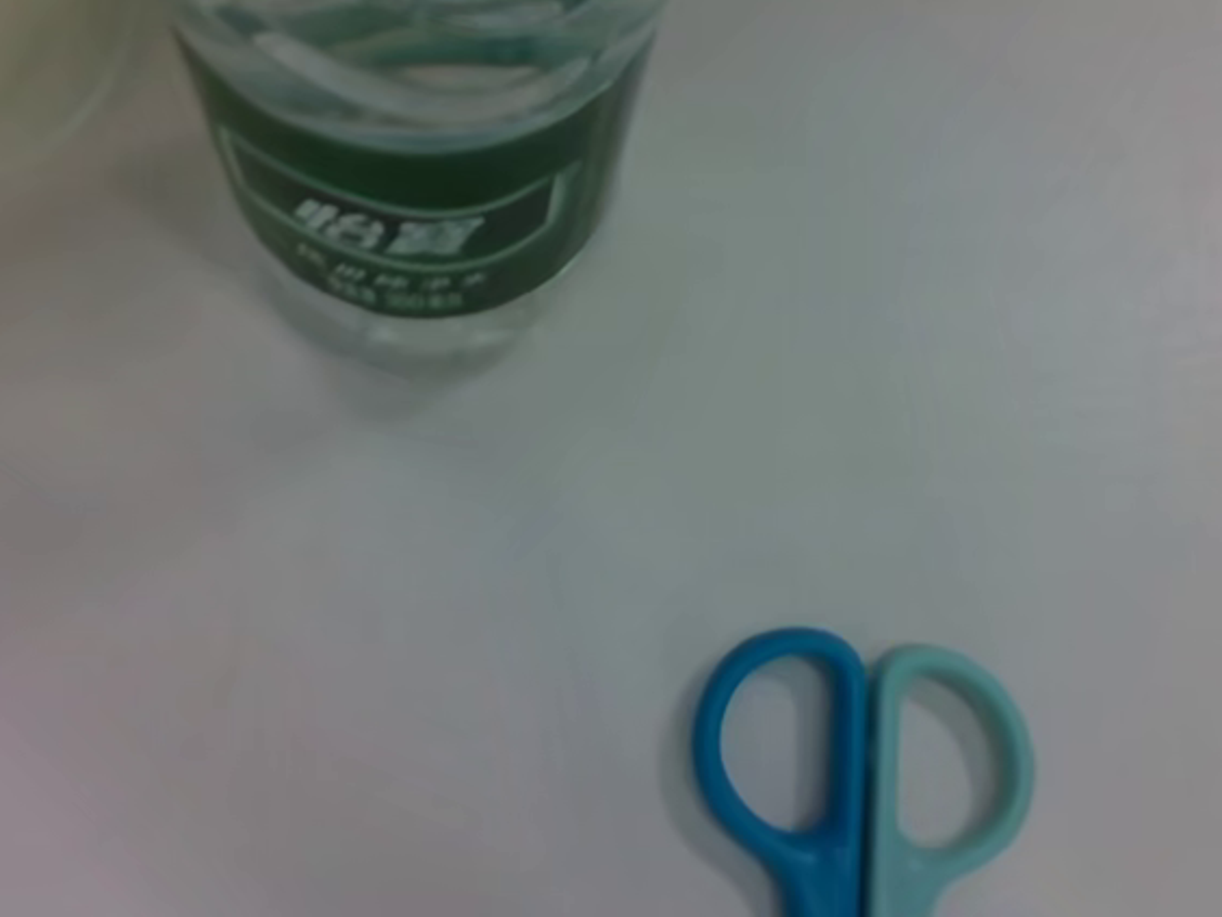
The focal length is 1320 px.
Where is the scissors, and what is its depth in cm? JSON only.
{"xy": [830, 868], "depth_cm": 20.1}
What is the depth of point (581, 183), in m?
0.17
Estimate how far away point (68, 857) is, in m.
0.19
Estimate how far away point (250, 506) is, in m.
0.21
